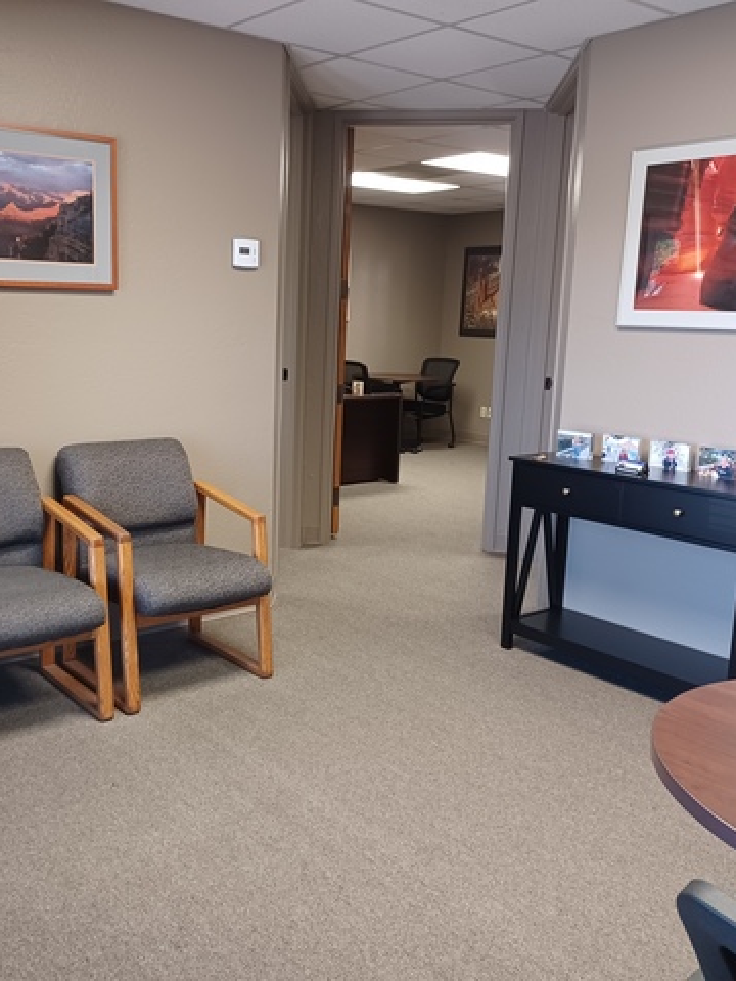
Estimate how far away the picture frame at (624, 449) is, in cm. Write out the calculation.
Endpoints: (602, 449), (641, 449)
Actual size ≈ 15.0 cm
Size in the image = 641 − 602 = 39 px
Focal length ≈ 940 px
Distance from the camera = focal length × actual size ÷ size in the image = 940 × 15.0 ÷ 39 = 361.5 cm
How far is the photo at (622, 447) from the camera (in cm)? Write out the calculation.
Endpoints: (602, 449), (641, 449)
Actual size ≈ 15.0 cm
Size in the image = 641 − 602 = 39 px
Distance from the camera = focal length × actual size ÷ size in the image = 940 × 15.0 ÷ 39 = 361.5 cm
